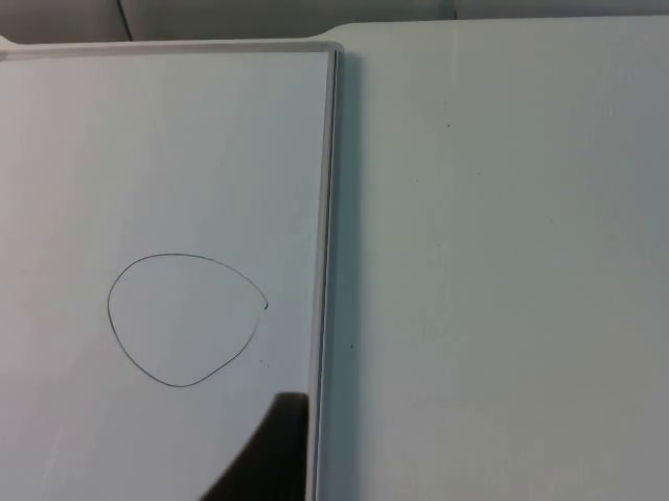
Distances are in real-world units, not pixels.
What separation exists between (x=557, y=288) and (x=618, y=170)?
14.6 cm

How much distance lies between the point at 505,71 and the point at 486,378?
1.182ft

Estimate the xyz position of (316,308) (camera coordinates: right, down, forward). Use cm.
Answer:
(-1.3, 2.9, 46.3)

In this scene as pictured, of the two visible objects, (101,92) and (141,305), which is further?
(101,92)

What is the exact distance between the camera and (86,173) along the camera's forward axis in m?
0.573

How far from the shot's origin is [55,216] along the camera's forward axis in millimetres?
539

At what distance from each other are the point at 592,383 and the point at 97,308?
0.348m

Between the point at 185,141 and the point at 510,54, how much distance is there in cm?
34.4

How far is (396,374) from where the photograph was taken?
1.399 feet

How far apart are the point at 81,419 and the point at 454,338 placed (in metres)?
0.253

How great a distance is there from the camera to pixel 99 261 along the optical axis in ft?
1.650

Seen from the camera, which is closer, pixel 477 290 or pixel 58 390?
pixel 58 390

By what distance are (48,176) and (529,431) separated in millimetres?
454

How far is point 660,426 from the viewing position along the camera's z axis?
39.2cm

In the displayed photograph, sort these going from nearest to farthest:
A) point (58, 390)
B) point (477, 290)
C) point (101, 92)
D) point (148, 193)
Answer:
point (58, 390), point (477, 290), point (148, 193), point (101, 92)

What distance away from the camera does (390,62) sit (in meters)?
0.671

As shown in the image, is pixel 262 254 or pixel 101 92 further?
pixel 101 92

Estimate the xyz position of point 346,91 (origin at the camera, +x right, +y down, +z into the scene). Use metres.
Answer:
(0.013, -0.179, 0.641)

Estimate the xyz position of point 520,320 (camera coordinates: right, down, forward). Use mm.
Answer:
(131, 37, 448)

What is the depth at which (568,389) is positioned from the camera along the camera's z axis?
0.412 meters

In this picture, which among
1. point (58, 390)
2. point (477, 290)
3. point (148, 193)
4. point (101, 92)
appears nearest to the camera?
point (58, 390)

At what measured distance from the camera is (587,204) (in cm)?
51.8

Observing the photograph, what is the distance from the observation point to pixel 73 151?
0.596m
